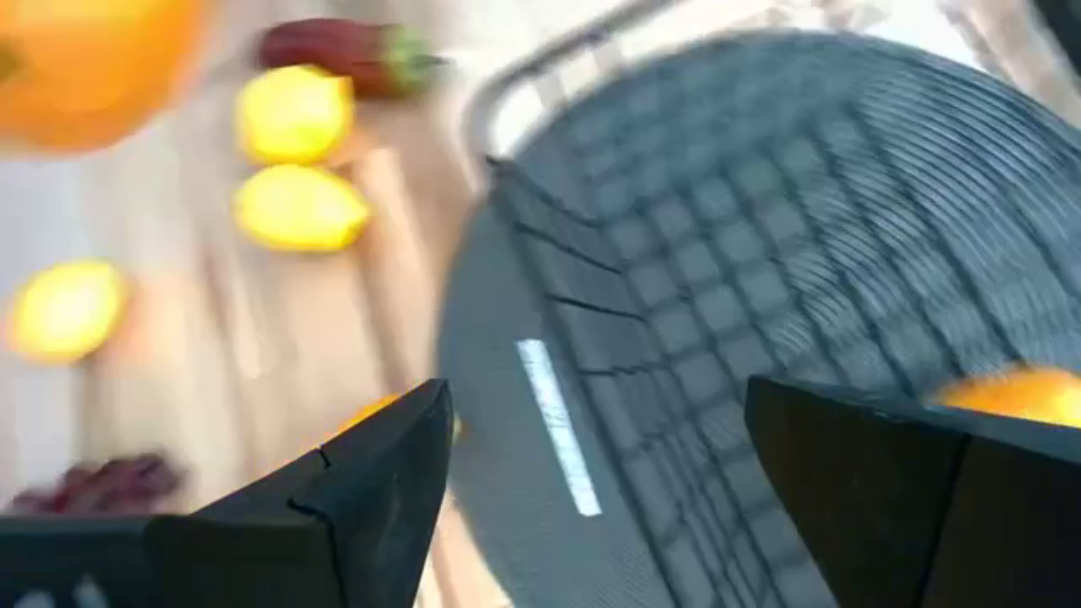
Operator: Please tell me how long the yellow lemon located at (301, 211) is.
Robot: about 2.9 inches
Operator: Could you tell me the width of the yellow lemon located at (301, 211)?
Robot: about 1.9 inches
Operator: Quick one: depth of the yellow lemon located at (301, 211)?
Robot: about 12.1 inches
